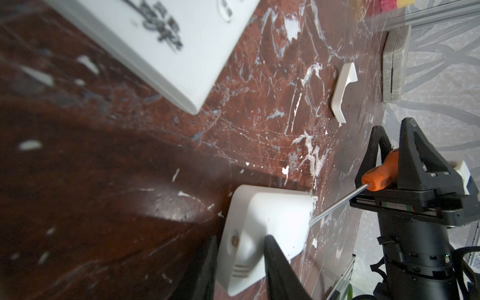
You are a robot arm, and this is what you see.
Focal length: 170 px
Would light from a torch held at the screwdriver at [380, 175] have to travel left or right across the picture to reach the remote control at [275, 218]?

Left.

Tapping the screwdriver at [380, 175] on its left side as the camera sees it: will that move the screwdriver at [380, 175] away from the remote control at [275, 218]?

Yes.

